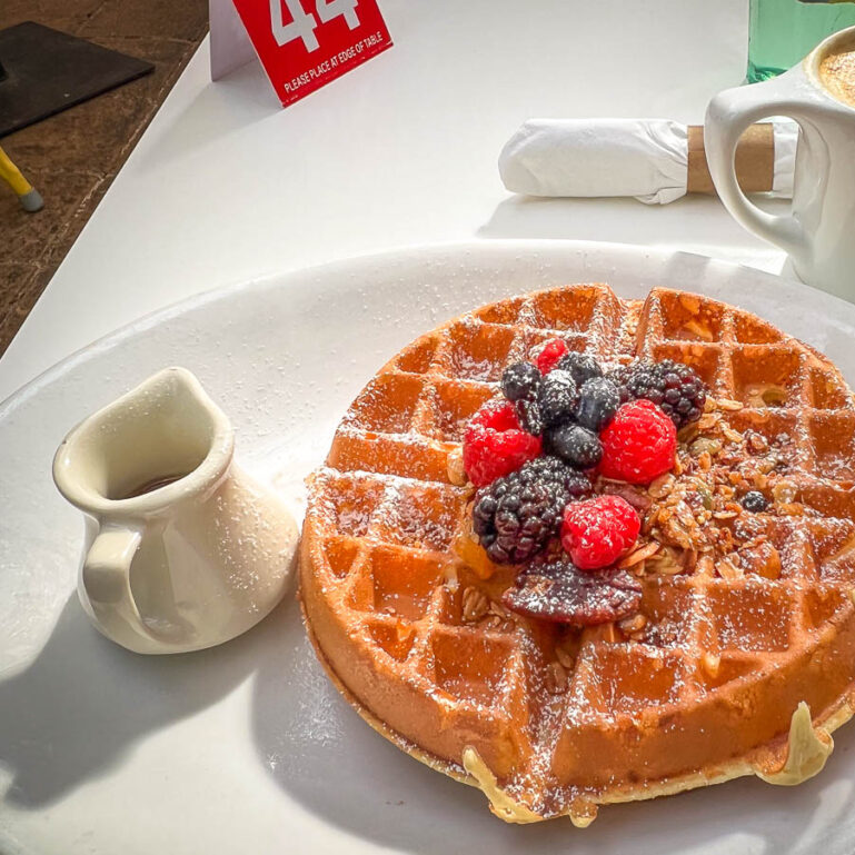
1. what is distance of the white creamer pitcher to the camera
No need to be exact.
From the viewpoint of this photo, the white creamer pitcher is 0.37 metres away.
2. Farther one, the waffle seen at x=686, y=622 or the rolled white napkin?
Of the waffle seen at x=686, y=622 and the rolled white napkin, the one farther from the camera is the rolled white napkin.
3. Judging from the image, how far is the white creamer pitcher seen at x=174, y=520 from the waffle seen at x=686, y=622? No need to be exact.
The distance separating the white creamer pitcher seen at x=174, y=520 and the waffle seen at x=686, y=622 is roughly 0.14 metres.
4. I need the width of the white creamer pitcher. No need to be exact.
The white creamer pitcher is roughly 0.07 metres across.
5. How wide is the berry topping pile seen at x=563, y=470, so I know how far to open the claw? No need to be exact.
The breadth of the berry topping pile seen at x=563, y=470 is about 0.07 metres.
